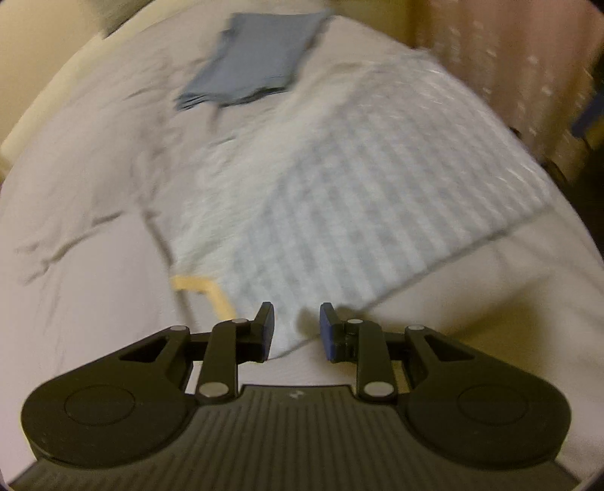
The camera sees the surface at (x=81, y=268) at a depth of 11 in.
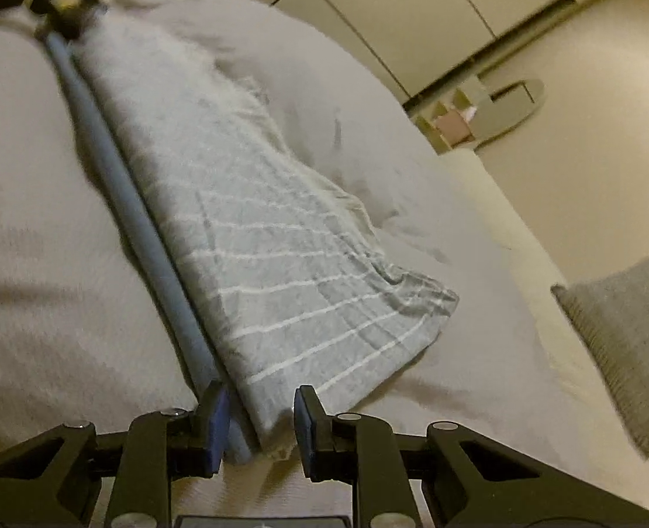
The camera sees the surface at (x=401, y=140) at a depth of 28 in.
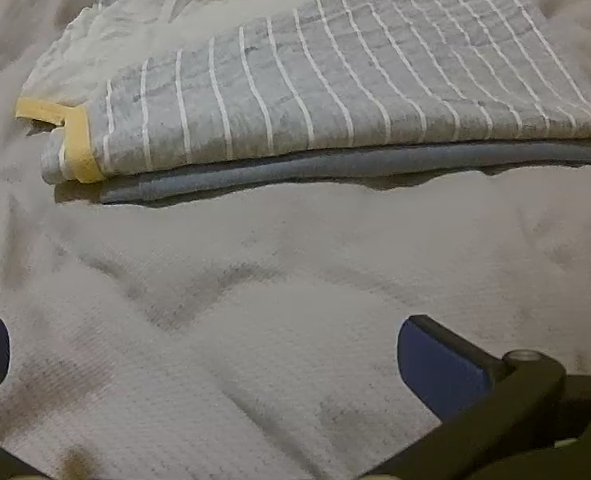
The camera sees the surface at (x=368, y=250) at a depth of 10 in.
